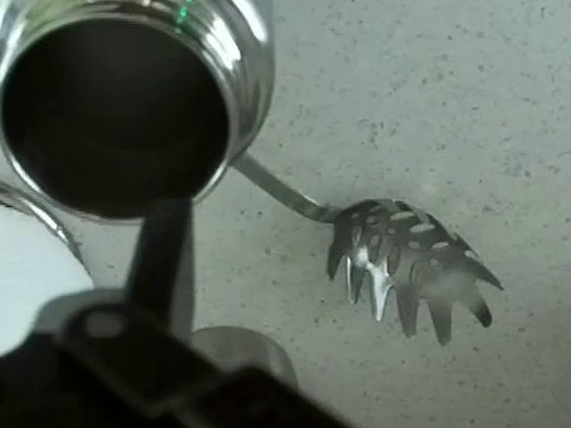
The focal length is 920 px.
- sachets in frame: no
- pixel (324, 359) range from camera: 52 cm
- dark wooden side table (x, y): not in frame
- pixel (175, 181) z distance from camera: 22 cm
